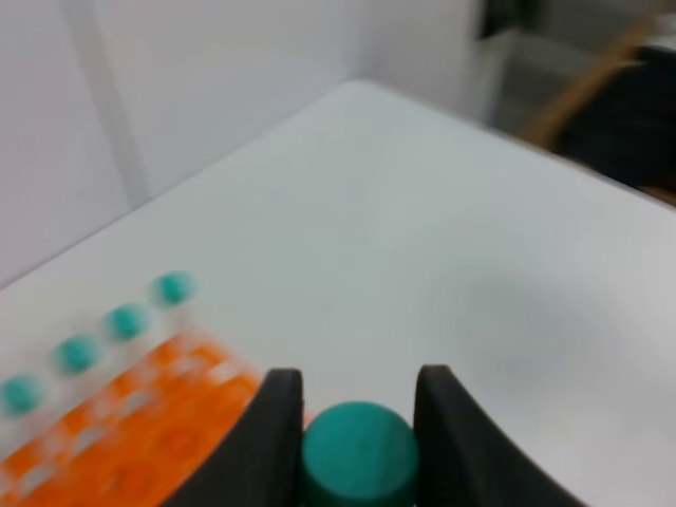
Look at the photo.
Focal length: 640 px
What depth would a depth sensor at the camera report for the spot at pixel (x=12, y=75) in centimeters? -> Approximately 44.6 centimetres.
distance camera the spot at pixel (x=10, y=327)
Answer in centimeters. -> Approximately 51.2 centimetres.
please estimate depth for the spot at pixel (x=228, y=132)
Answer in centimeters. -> Approximately 63.8 centimetres.
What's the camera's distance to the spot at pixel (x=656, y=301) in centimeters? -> Approximately 56.3 centimetres.
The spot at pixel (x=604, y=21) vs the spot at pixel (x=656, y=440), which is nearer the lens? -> The spot at pixel (x=656, y=440).
